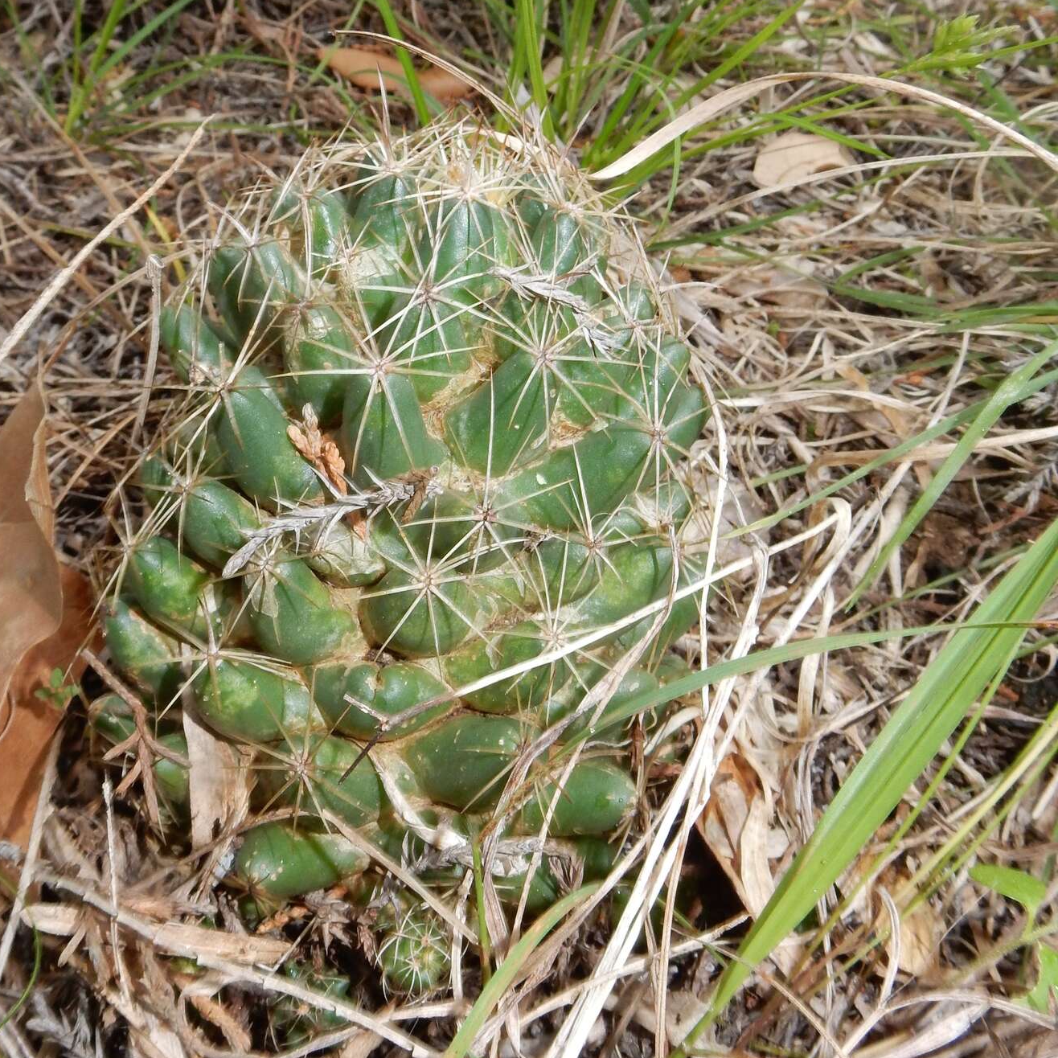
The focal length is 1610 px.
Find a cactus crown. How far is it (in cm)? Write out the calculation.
Pixel: (416, 516)
Edges: (396, 983), (443, 127)
Size in the image = sqrt((443 - 396)**2 + (983 - 127)**2) = 857 px
Actual size ~ 10.4 cm
Depth = focal length * actual size / size in the image = 1610 * 10.4 / 857 = 19.5 cm
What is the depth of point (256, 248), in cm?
19.6
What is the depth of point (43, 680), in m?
0.21
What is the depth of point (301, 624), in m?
0.19
